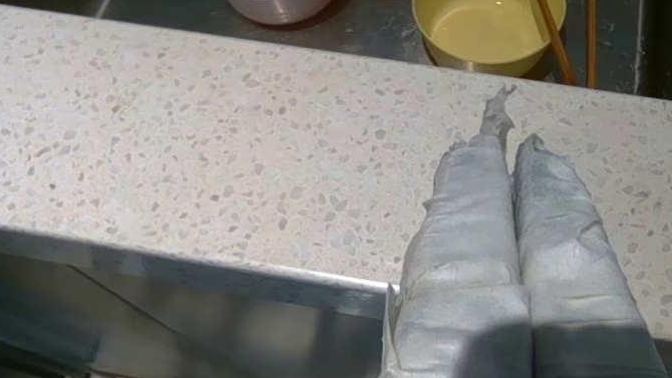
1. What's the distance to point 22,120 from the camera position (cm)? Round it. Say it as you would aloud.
twenty-eight centimetres
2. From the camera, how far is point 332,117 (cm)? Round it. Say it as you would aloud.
twenty-six centimetres
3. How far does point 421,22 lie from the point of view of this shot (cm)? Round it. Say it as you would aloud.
fifty-two centimetres
